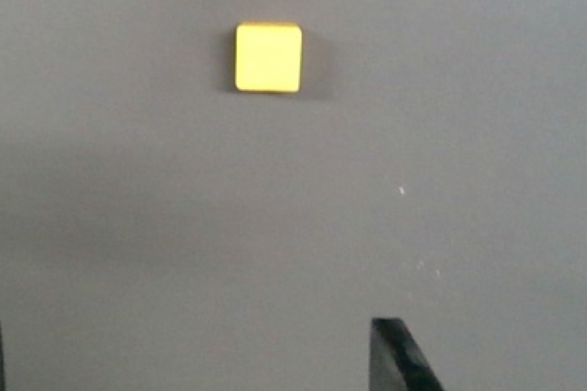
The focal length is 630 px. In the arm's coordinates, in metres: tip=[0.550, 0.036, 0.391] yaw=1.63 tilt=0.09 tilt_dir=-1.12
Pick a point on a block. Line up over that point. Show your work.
Block: at (268, 55)
Going straight down, the gripper lands at: (237, 118)
Gap right in the picture ≈ 0.027 m
Gap up in the picture ≈ 0.057 m
Picture right, in the arm's axes = (cos(yaw), sin(yaw)) = (cos(1.63), sin(1.63)) = (-0.059, 0.998)
Picture up, in the arm's axes = (-sin(yaw), cos(yaw)) = (-0.998, -0.059)
Move = gap right · picture right + gap up · picture up = 0.027 · (-0.059, 0.998) + 0.057 · (-0.998, -0.059) = (-0.058, 0.024) m
New position = tip + move = (0.550, 0.036) + (-0.058, 0.024) = (0.492, 0.060) m
Distance to move = √((-0.058)² + 0.024²) = 0.063 m
Lined up already (within 0.02 m)? 0.063 ≥ 0.02, so no
